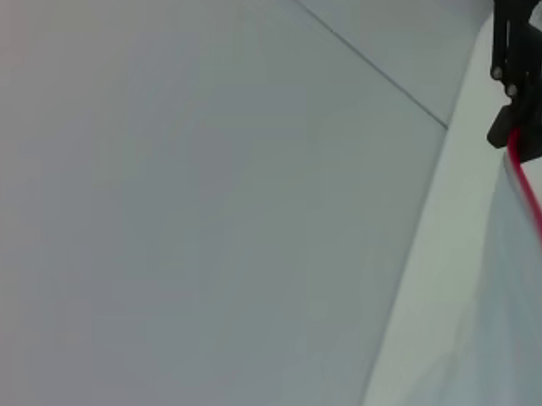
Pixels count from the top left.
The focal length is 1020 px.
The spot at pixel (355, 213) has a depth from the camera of 66 cm.
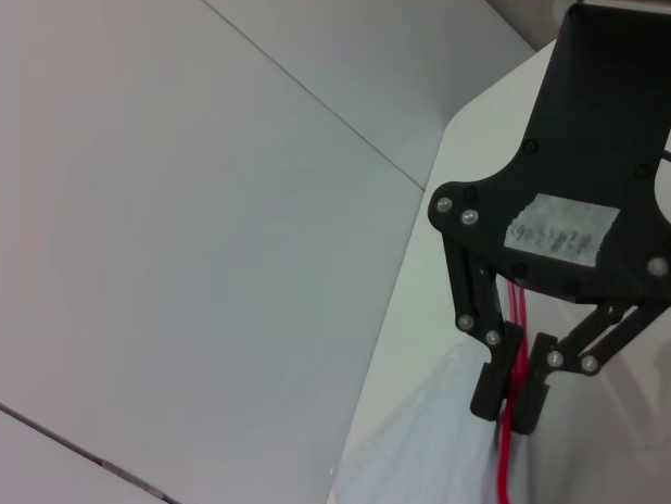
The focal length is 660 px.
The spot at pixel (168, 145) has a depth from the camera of 54 cm.
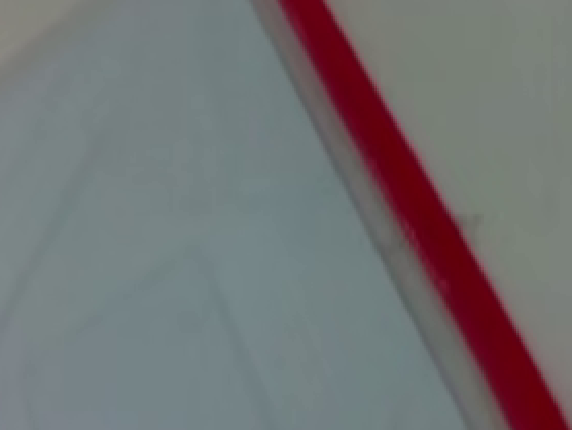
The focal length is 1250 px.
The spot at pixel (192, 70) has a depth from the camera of 38 cm.
